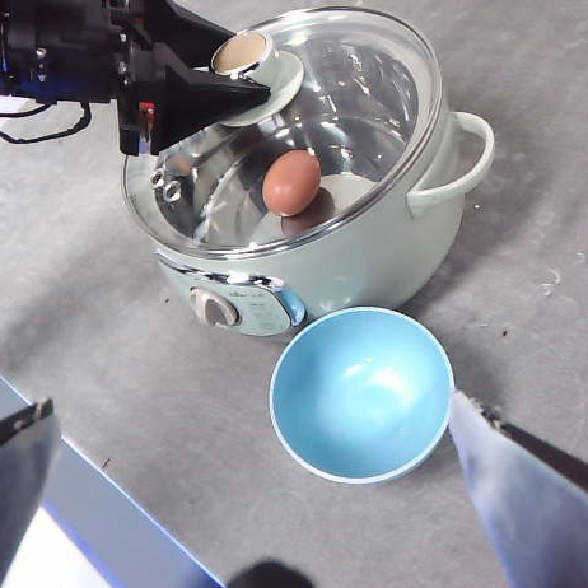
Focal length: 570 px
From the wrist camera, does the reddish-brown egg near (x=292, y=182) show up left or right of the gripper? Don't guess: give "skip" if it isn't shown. My answer: right.
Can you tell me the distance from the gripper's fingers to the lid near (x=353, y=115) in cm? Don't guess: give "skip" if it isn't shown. Around 37.8 cm to the lid near (x=353, y=115).
